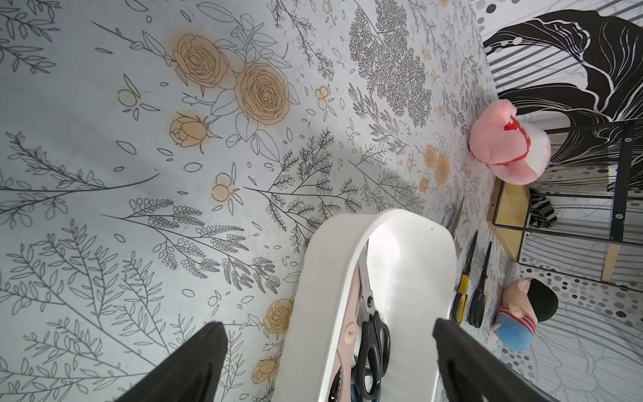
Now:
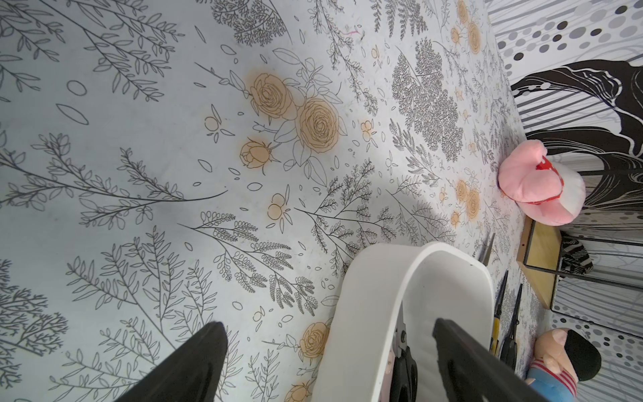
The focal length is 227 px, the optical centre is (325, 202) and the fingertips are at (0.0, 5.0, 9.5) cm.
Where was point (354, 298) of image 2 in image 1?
[314, 273]
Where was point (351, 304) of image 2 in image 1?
[311, 279]
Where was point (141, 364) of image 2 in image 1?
[82, 362]
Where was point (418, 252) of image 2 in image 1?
[372, 220]
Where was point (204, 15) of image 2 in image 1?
out of view
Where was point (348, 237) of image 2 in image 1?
[308, 212]
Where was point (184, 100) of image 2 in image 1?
[85, 70]
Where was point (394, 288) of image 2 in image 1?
[346, 258]
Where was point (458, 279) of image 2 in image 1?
[423, 245]
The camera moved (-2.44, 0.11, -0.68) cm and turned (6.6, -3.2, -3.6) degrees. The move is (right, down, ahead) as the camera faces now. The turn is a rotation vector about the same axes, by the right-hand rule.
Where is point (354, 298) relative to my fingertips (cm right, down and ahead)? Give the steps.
Same point in image 1: (314, 273)
Lens distortion: small
Without the rotation = (314, 273) rotated by (-6.6, 3.2, 3.6) degrees = (321, 302)
Shift in x = 321 - 354 = -33 px
Pixels from centre = 321 - 325 = -4 px
Depth = (focal length · move right - pixels from centre · move ahead) / shift = (227 · (-2.44) - (-4) · (-0.68)) / (-33) = (-553.88 - 2.72) / (-33) = -556.6 / (-33) = 16.9 cm
Right of the camera ≈ 2.2 cm
Down from the camera ≈ 6.7 cm
From the fingertips = (right, down, depth) - fingertips = (2.2, 6.7, 16.9) - (0.0, 5.0, 9.5) = (2.2, 1.7, 7.4) cm
Is that point where the fingertips would close? no
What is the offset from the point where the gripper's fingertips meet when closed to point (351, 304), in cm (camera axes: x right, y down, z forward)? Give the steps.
Same point in image 1: (311, 279)
Lens distortion: small
Without the rotation = (311, 279) rotated by (-6.6, 3.2, 3.6) degrees = (317, 309)
Shift in x = 317 - 351 = -34 px
Pixels from centre = 317 - 325 = -8 px
Depth = (focal length · move right - pixels from centre · move ahead) / shift = (227 · (-2.44) - (-8) · (-0.68)) / (-34) = (-553.88 - 5.44) / (-34) = -559.32 / (-34) = 16.5 cm
Right of the camera ≈ 1.9 cm
Down from the camera ≈ 6.9 cm
From the fingertips = (right, down, depth) - fingertips = (1.9, 6.9, 16.5) - (0.0, 5.0, 9.5) = (1.9, 1.9, 7.0) cm
Is that point where the fingertips would close? no
